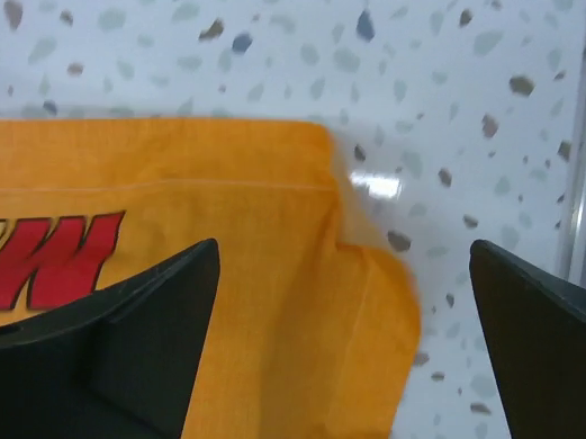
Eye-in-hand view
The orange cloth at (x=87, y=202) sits 22.5 cm from the gripper's fingertips.
